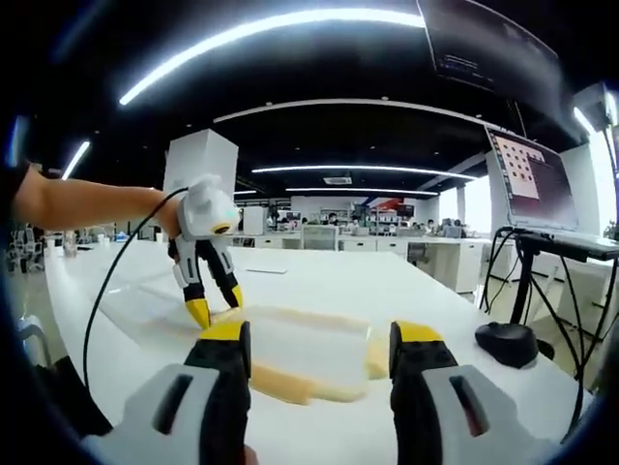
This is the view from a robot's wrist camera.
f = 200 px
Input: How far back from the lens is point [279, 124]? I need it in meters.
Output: Roughly 3.157 metres
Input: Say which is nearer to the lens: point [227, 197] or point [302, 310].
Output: Point [227, 197]
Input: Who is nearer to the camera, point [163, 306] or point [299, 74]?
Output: Point [163, 306]
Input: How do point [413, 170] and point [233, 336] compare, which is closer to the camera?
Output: Point [233, 336]
